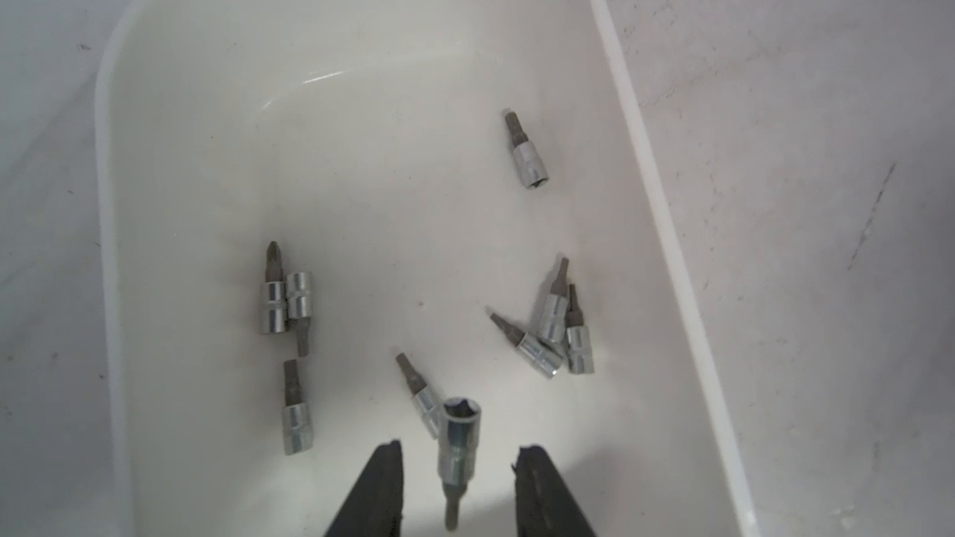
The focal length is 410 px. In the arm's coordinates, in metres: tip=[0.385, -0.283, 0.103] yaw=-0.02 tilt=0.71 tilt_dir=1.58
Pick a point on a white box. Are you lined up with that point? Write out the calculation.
White box: at (333, 2)
Where the gripper would land if lowered vertically: (470, 411)
Error right in the picture: about -0.053 m
Error up in the picture: about 0.150 m
Picture right, in the arm's axes = (cos(yaw), sin(yaw)) = (cos(-0.02), sin(-0.02)) = (1.000, -0.020)
Picture up, in the arm's axes = (-sin(yaw), cos(yaw)) = (0.020, 1.000)
Move = error right * picture right + error up * picture up = -0.053 * (1.000, -0.020) + 0.150 * (0.020, 1.000) = (-0.050, 0.151) m
Target = tip + move = (0.385, -0.283) + (-0.050, 0.151) = (0.335, -0.132) m
Distance to move = sqrt((-0.050)^2 + 0.151^2) = 0.159 m
Lined up (within 0.02 m)? 0.159 >= 0.02, so no
